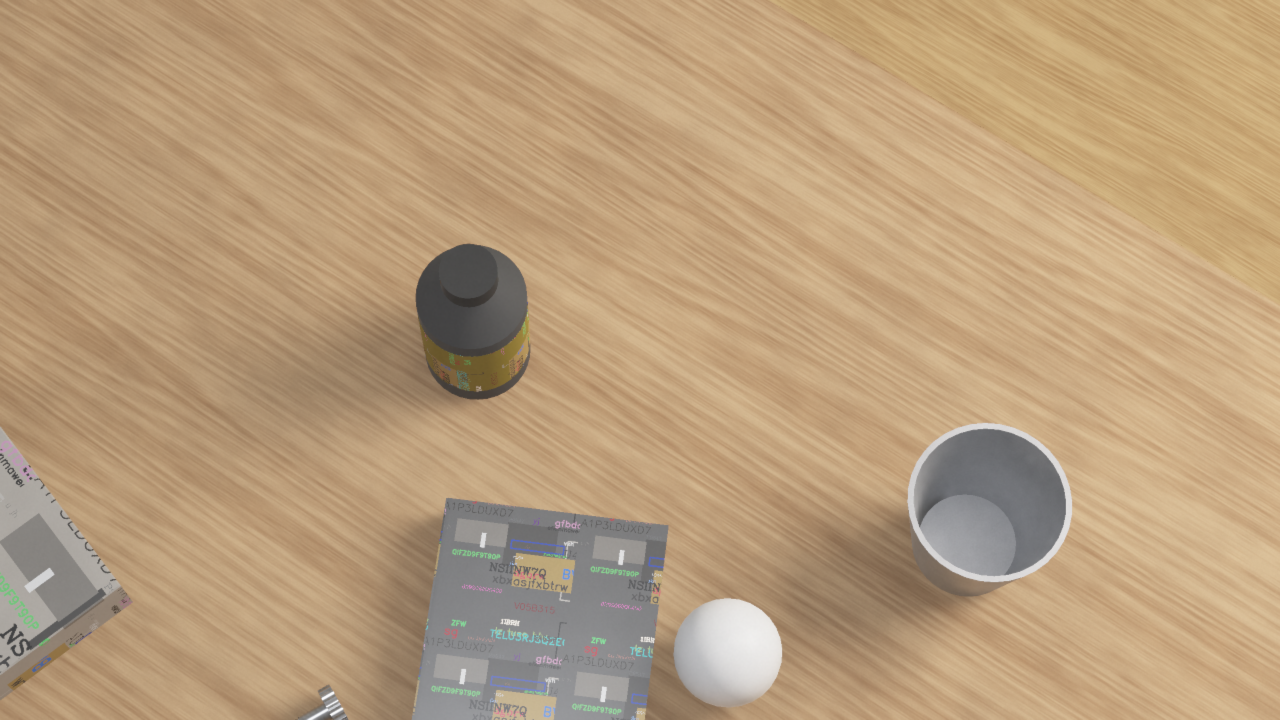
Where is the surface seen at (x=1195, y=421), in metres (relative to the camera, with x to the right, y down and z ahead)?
(0.308, 0.034, 1.371)

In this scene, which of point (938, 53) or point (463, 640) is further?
point (938, 53)

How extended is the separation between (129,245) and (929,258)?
45.1 cm

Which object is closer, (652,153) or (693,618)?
(693,618)

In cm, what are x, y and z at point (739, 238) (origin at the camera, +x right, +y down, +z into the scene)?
(5.6, -6.9, 140.1)

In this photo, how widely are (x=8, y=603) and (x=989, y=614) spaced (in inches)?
20.43

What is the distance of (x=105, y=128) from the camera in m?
1.415

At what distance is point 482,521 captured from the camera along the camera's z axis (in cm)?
131.4

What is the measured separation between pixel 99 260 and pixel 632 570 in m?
0.353

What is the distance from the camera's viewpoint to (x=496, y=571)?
1306 millimetres

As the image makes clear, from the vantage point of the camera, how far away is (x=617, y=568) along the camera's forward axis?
1.308 meters

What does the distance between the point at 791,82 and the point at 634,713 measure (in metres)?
0.387

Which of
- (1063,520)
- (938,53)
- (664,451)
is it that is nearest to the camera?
(1063,520)

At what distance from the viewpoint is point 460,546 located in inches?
51.56

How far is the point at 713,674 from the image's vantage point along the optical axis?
126.8cm

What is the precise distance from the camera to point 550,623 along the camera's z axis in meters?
1.297

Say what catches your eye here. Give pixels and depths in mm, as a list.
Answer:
- ball (727,652): 1266 mm
- bottle (474,321): 1276 mm

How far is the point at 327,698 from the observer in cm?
128.7
